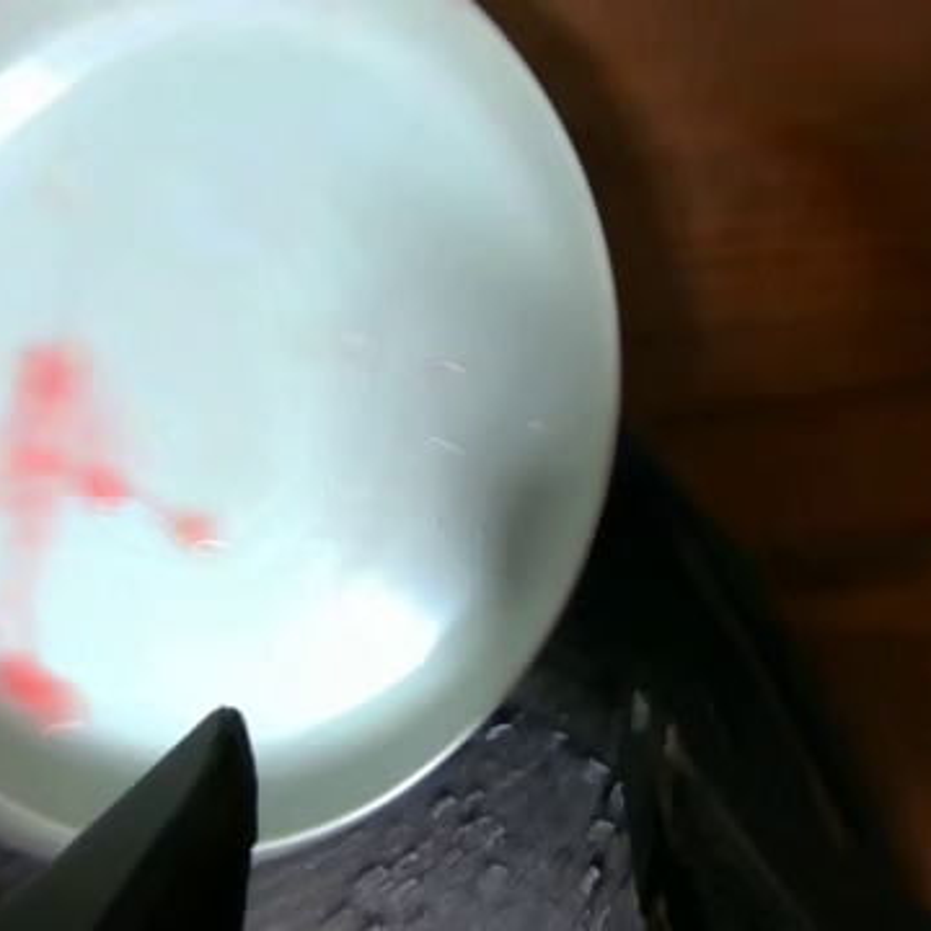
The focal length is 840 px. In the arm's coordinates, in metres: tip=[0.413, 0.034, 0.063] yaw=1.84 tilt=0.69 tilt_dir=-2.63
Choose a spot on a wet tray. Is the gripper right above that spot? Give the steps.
Wet tray: pixel (477, 828)
Going straight down, the gripper lands at: (483, 730)
Offset right in the image ≈ -0.002 m
Offset up in the image ≈ -0.017 m
Image right, in the arm's axes = (cos(yaw), sin(yaw)) = (cos(1.84), sin(1.84)) = (-0.266, 0.964)
Image up, in the arm's axes = (-sin(yaw), cos(yaw)) = (-0.964, -0.266)
Move = offset right · image right + offset up · image up = -0.002 · (-0.266, 0.964) + (-0.017) · (-0.964, -0.266) = (0.017, 0.003) m
Target = tip + move = (0.413, 0.034) + (0.017, 0.003) = (0.430, 0.037) m
Distance to move = √(0.017² + 0.003²) = 0.017 m
Lined up (within 0.02 m)? 0.017 < 0.02, so yes
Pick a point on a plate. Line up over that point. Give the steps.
Plate: pixel (179, 389)
Going straight down, the gripper lands at: (483, 730)
Offset right in the image ≈ -0.061 m
Offset up in the image ≈ 0.068 m
Image right, in the arm's axes = (cos(yaw), sin(yaw)) = (cos(1.84), sin(1.84)) = (-0.266, 0.964)
Image up, in the arm's axes = (-sin(yaw), cos(yaw)) = (-0.964, -0.266)
Move = offset right · image right + offset up · image up = -0.061 · (-0.266, 0.964) + 0.068 · (-0.964, -0.266) = (-0.049, -0.077) m
Target = tip + move = (0.413, 0.034) + (-0.049, -0.077) = (0.364, -0.043) m
Distance to move = √((-0.049)² + (-0.077)²) = 0.091 m
Lined up before the move (within 0.02 m)? 0.091 ≥ 0.02, so no
